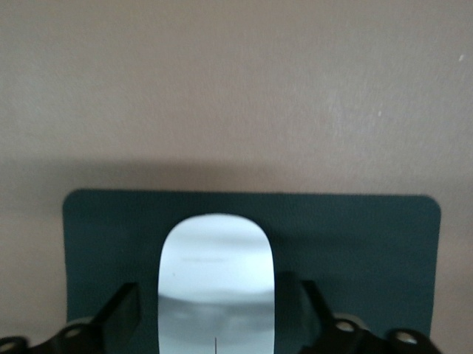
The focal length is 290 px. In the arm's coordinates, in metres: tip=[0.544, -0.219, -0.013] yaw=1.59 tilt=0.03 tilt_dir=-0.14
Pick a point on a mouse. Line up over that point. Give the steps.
Mouse: at (216, 283)
Going straight down, the gripper lands at: (220, 288)
Offset right in the image ≈ -0.001 m
Offset up in the image ≈ 0.012 m
Image right, in the arm's axes = (cos(yaw), sin(yaw)) = (cos(1.59), sin(1.59)) = (-0.019, 1.000)
Image up, in the arm's axes = (-sin(yaw), cos(yaw)) = (-1.000, -0.019)
Move = offset right × image right + offset up × image up = -0.001 × (-0.019, 1.000) + 0.012 × (-1.000, -0.019) = (-0.012, -0.001) m
New position = tip + move = (0.544, -0.219) + (-0.012, -0.001) = (0.532, -0.220) m
Length of the move = √((-0.012)² + (-0.001)²) = 0.012 m
Lined up before moving (within 0.02 m)? 0.012 < 0.02, so yes
